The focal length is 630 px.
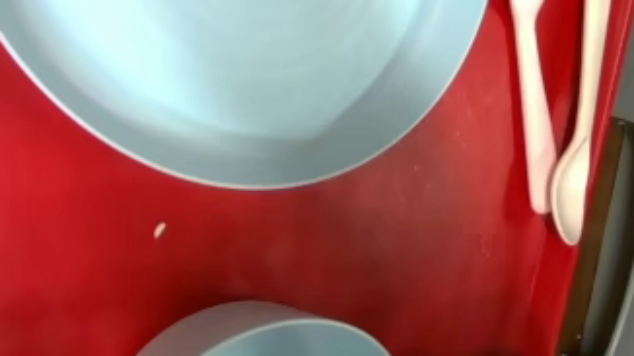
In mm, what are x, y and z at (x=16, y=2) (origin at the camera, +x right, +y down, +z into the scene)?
(-82, -48, 189)

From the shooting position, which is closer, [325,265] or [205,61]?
[205,61]

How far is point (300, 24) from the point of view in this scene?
0.238 meters

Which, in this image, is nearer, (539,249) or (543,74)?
(543,74)

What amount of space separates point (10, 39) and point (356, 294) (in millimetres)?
166

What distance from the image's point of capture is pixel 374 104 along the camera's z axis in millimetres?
253

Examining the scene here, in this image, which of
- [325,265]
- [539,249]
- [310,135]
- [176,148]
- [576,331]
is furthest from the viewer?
[576,331]

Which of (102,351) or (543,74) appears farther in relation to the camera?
(543,74)

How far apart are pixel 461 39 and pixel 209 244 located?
127 millimetres

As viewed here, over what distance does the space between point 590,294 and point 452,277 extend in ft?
0.377

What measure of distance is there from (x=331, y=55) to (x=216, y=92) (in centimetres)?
4.8

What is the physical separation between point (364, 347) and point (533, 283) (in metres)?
0.145

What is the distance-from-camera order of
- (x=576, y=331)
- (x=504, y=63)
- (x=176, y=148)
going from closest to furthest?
(x=176, y=148)
(x=504, y=63)
(x=576, y=331)

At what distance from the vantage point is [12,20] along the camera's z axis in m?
0.185

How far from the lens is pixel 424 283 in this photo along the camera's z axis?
299 millimetres

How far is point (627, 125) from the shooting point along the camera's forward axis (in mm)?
336

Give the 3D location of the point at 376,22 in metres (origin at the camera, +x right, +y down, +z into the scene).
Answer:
(0.024, -0.062, 0.252)

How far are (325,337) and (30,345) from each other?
10.1 cm

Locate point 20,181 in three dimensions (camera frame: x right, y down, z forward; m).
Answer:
(-0.090, 0.001, 0.208)

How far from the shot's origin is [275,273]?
0.259 meters

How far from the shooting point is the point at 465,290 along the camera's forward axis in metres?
0.314

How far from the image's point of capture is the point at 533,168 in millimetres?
308

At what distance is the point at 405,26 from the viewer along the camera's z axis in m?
0.257
